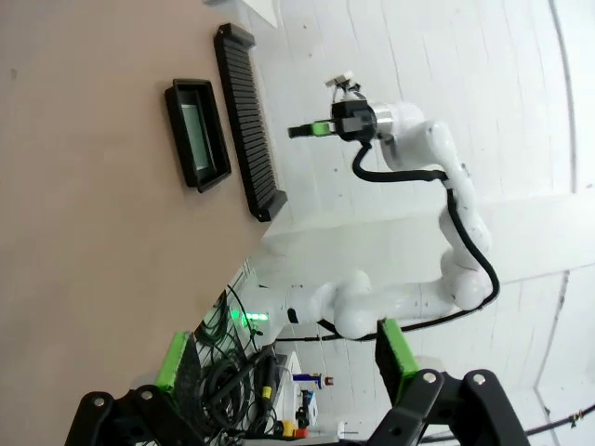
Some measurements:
- measured distance the surface at (254, 291) to the surface at (109, 103): 0.7 m.
- the surface at (294, 197) distance from lens: 2.1 m.
- measured depth of the surface at (384, 77): 1.8 m.
- range the surface at (294, 197) to the surface at (563, 79): 2.0 m.
